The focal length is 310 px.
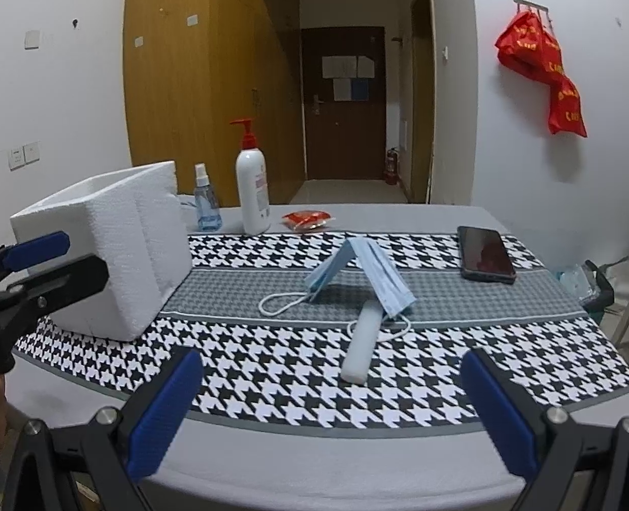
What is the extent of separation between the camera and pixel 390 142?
145.59 inches

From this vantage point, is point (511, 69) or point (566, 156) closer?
point (511, 69)

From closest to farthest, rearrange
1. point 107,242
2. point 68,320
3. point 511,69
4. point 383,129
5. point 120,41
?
1. point 107,242
2. point 68,320
3. point 511,69
4. point 120,41
5. point 383,129

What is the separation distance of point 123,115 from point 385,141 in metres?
3.110

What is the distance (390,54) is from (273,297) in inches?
153.68

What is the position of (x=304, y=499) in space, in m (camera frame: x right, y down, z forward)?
(-0.009, 0.154, 0.153)

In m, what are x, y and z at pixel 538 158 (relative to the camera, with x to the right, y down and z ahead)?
(1.075, -0.477, 1.163)

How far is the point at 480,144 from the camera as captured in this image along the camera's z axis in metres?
1.200

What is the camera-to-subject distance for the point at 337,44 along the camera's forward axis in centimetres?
321.4

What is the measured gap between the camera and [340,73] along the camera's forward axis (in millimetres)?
3386

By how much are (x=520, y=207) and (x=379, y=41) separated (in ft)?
9.929

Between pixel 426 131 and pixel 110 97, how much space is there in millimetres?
2492

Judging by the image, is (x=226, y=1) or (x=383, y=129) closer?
(x=226, y=1)

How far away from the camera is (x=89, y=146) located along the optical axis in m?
1.207

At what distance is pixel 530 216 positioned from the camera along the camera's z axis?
4.257 ft

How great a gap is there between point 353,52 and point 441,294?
12.710 feet

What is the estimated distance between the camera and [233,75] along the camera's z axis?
1.591 meters

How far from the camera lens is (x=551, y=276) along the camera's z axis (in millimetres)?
354

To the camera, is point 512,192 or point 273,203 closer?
point 512,192

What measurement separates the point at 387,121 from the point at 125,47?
3115 mm

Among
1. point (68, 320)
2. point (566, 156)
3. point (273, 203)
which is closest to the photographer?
point (68, 320)

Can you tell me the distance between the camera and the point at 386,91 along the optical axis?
3.411m

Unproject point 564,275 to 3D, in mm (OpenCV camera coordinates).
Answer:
(1362, 106, 1293)
